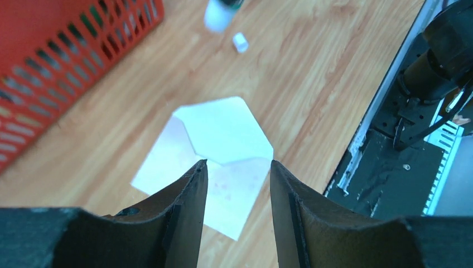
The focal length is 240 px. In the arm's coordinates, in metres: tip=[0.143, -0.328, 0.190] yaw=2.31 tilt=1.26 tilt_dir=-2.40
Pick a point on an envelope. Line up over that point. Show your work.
Envelope: at (212, 131)
Going straight down, the gripper lands at: (240, 198)
Offset right in the image ~ -0.040 m
Offset up in the image ~ 0.094 m
Image right, in the arm's axes = (cos(yaw), sin(yaw)) = (cos(2.31), sin(2.31)) = (-0.674, 0.739)
Image up, in the arm's axes = (-sin(yaw), cos(yaw)) = (-0.739, -0.674)
Move = offset right * image right + offset up * image up = -0.040 * (-0.674, 0.739) + 0.094 * (-0.739, -0.674) = (-0.043, -0.093) m
New position = tip + move = (0.143, -0.328) + (-0.043, -0.093) = (0.100, -0.421) m
Distance to move = sqrt((-0.043)**2 + (-0.093)**2) = 0.102 m
Lined up already (within 0.02 m)? 0.102 >= 0.02, so no
